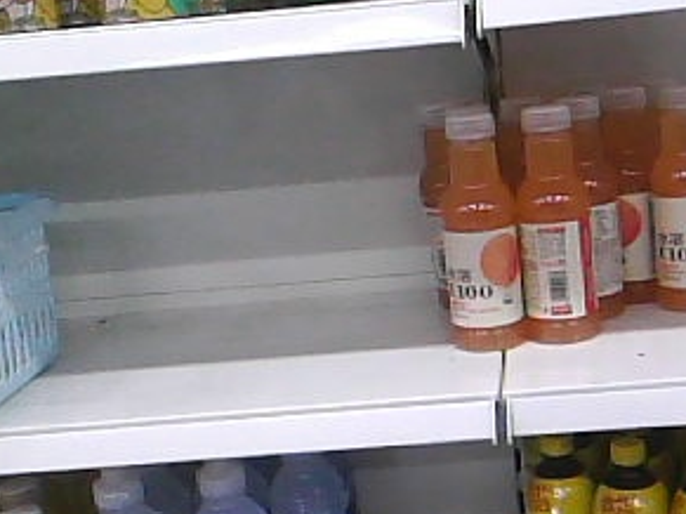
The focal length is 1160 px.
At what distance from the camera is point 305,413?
895 mm

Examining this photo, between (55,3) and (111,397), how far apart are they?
1.037 ft

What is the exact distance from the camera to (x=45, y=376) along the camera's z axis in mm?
1069

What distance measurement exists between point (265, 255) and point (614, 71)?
40.5 cm

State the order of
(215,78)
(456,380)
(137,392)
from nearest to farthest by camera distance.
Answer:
(456,380)
(137,392)
(215,78)

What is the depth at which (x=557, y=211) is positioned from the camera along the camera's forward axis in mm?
945

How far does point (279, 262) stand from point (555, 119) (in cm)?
39.4

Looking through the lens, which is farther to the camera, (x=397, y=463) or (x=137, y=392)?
(x=397, y=463)

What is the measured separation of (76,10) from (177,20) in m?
0.128

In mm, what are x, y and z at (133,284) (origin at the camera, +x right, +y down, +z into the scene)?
(-220, 30, 1263)

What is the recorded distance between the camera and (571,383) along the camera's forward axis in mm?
873

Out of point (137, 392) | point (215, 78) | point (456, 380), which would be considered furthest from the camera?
point (215, 78)

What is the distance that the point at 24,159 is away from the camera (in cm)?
125.8

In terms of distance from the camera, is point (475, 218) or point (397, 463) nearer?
point (475, 218)

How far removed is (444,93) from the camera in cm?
117.5

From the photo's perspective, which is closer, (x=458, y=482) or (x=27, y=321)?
(x=27, y=321)

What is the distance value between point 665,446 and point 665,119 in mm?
285

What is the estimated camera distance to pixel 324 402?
2.980 ft

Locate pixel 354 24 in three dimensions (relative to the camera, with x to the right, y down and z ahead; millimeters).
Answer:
(8, -158, 810)

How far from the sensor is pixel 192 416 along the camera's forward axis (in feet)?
3.012

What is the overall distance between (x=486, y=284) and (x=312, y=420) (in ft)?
0.617

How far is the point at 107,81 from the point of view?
1.220 meters

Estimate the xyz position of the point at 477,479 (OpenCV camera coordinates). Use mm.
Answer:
(147, 246, 1267)
